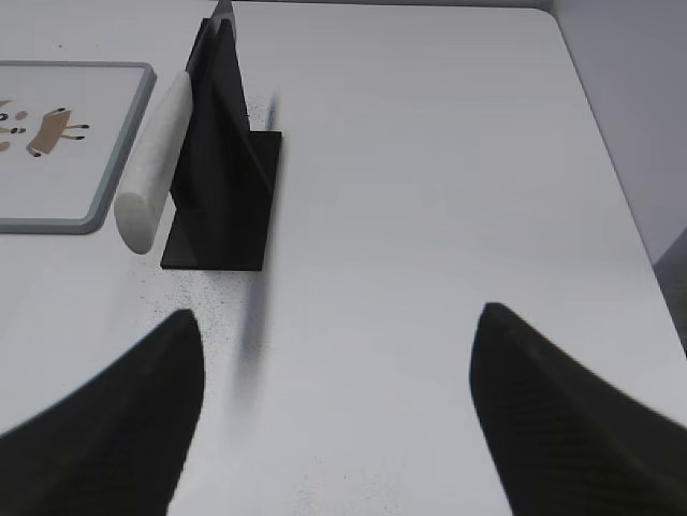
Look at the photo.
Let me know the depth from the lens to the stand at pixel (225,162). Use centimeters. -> 40.8 cm.
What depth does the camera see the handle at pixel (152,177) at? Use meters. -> 0.271 m.
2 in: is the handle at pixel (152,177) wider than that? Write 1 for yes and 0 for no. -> 0
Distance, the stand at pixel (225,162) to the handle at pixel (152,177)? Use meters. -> 0.139 m.
